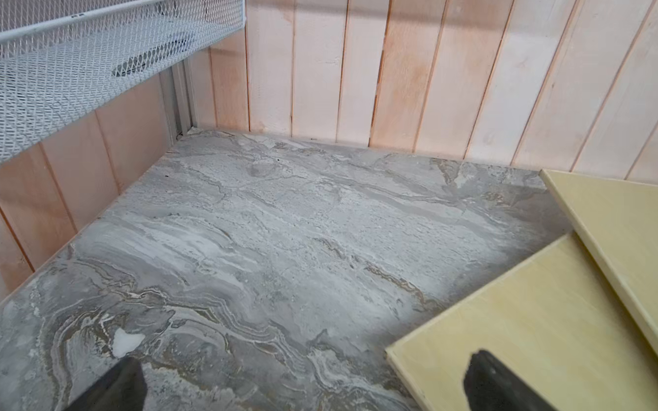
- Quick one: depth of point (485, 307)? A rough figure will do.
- approx. 9 inches
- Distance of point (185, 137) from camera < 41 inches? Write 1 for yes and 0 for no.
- 1
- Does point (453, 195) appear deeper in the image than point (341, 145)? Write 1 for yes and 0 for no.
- 0
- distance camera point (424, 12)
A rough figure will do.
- approx. 15 inches
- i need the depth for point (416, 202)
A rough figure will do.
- approx. 14 inches
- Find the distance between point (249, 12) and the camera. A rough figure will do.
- approx. 15 inches
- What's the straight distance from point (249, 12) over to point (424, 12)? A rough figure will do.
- approx. 8 inches
